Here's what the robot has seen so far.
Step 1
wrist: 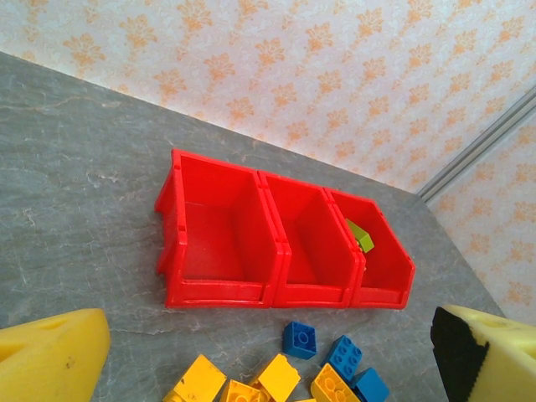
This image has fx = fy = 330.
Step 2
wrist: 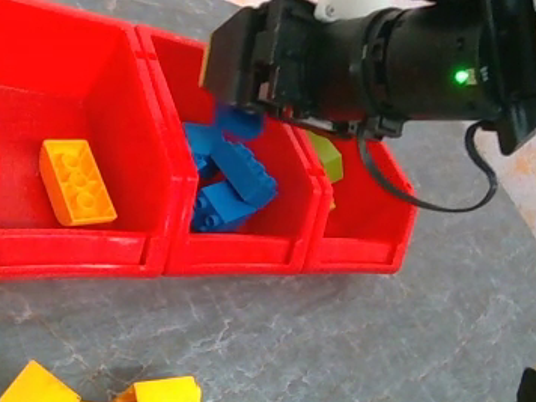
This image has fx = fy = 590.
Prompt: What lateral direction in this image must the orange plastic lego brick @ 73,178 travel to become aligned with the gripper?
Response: Right.

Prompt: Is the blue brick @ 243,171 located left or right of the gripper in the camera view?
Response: Right.

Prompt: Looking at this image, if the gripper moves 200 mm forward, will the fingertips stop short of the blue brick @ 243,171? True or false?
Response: True.

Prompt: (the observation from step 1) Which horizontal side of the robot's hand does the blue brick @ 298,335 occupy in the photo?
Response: Right.

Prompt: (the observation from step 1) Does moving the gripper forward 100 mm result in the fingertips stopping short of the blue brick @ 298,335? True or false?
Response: True.

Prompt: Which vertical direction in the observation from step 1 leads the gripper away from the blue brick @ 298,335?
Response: Up.

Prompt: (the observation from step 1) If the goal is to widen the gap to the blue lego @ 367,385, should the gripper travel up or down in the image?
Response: Up.

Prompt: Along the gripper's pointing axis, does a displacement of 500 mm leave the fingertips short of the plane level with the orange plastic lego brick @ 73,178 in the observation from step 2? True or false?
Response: False.

